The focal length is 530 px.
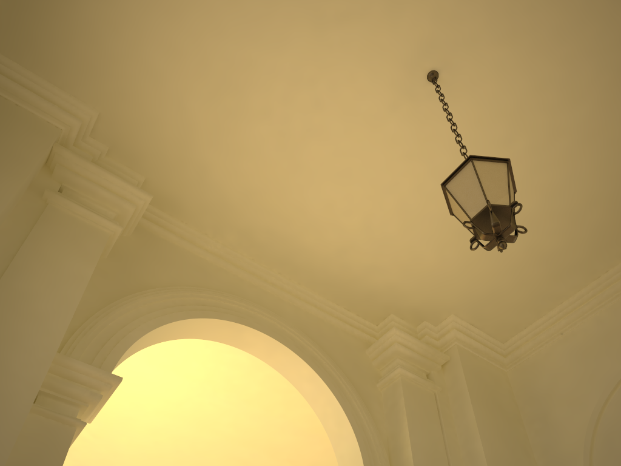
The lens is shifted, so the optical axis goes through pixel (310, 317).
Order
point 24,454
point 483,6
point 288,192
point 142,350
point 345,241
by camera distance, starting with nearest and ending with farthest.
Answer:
1. point 24,454
2. point 483,6
3. point 288,192
4. point 345,241
5. point 142,350

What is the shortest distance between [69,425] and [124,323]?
115 centimetres

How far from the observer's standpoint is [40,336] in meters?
3.85

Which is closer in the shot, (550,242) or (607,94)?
(607,94)

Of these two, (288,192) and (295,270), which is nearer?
(288,192)

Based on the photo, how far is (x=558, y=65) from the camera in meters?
4.74

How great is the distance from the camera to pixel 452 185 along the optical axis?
11.1 ft

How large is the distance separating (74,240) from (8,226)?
50 cm

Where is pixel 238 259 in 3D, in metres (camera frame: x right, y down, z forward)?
(-0.84, -0.68, 6.22)

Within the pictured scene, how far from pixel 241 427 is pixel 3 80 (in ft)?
19.9

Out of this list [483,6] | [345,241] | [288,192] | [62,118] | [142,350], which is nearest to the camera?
[483,6]

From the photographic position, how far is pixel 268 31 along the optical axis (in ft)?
15.0

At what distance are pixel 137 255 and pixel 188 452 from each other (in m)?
5.17

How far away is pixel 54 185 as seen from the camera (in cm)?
486

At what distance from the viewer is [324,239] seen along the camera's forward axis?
20.0 feet

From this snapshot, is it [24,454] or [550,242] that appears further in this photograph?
[550,242]

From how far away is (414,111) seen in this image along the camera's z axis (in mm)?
5045

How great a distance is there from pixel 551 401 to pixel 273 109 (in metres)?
4.73

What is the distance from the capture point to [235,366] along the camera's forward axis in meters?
7.87

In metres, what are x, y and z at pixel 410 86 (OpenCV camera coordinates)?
(0.92, -2.12, 4.88)

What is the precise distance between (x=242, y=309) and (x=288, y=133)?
6.21ft

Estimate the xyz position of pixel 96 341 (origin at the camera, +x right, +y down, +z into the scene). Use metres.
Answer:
(-1.80, 0.20, 4.46)

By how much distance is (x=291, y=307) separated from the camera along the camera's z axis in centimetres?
644
